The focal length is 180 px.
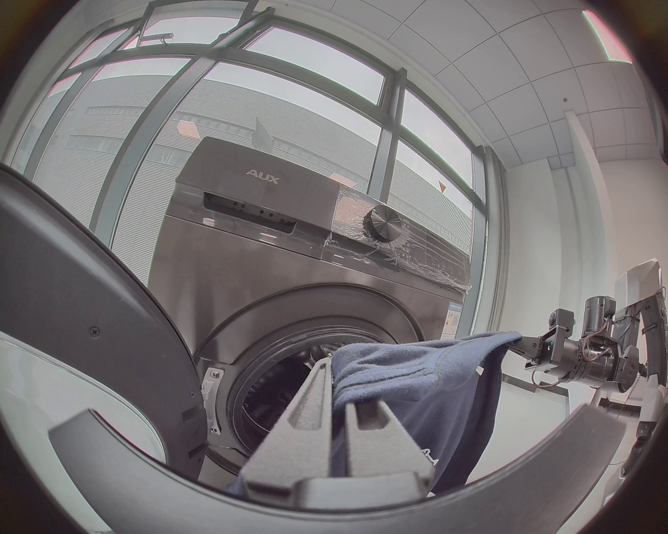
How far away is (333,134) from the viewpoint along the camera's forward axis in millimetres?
1101

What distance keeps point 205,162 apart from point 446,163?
6.774 feet

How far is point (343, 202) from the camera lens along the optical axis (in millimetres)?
250

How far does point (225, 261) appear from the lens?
198 millimetres

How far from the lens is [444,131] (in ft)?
5.135

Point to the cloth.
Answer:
(418, 376)

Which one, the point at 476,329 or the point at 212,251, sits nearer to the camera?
the point at 212,251

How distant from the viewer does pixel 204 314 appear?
19.1cm

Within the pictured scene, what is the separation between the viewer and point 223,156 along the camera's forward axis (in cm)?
18.9

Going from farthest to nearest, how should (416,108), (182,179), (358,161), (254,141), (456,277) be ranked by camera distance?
(416,108) → (358,161) → (254,141) → (456,277) → (182,179)

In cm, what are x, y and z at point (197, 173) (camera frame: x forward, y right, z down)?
(17.3, -16.7, -11.4)

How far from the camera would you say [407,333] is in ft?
1.028

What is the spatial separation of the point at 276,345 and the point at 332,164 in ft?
3.871

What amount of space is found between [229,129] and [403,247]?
3.959 ft

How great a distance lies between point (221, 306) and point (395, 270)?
0.257 metres

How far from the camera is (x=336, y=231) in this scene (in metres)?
0.238

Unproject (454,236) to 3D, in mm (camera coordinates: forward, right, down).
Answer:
(1624, 1237, -303)

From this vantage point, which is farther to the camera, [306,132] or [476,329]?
[476,329]
